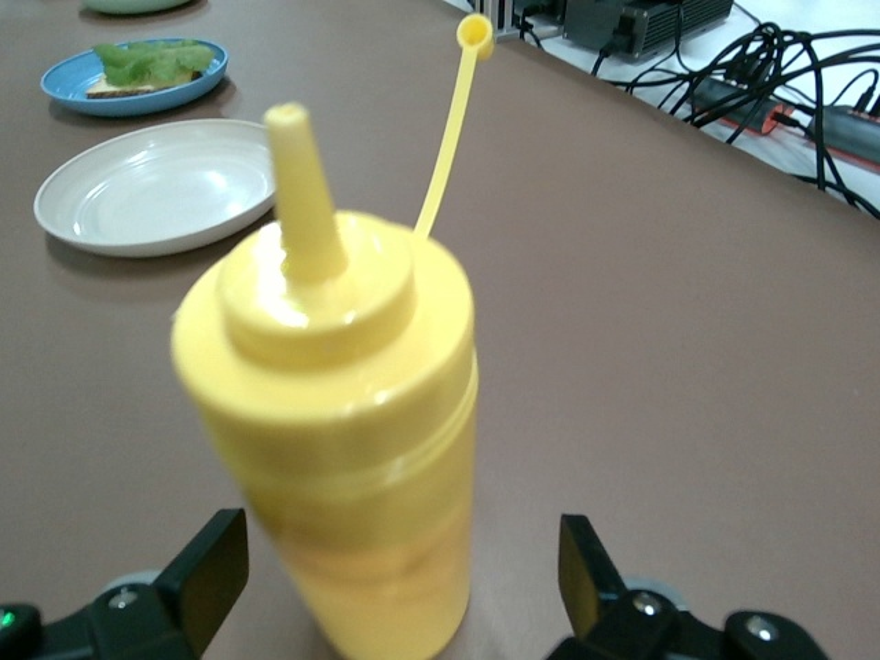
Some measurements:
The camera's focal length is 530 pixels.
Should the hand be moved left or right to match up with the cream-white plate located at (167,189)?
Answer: Left.
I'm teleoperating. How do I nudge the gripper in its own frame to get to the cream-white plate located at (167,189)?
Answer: Left 0.221 m / up 0.147 m / forward 0.306 m.
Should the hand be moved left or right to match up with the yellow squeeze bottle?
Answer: Left.
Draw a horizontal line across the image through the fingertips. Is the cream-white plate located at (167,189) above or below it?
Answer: Above.
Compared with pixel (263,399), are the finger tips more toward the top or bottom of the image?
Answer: Bottom.
